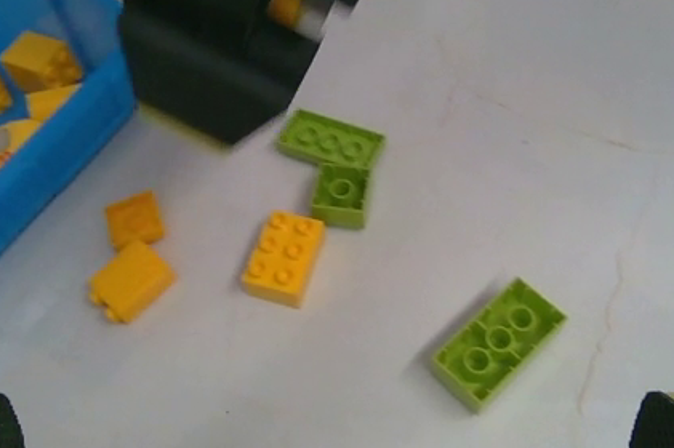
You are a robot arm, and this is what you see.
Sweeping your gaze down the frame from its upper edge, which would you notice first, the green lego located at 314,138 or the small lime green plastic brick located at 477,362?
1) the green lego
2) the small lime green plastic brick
1

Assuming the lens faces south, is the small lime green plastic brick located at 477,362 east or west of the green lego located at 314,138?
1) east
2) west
2

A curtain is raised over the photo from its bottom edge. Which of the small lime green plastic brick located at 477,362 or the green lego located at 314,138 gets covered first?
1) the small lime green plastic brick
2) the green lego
1

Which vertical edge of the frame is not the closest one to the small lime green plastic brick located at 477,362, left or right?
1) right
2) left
2

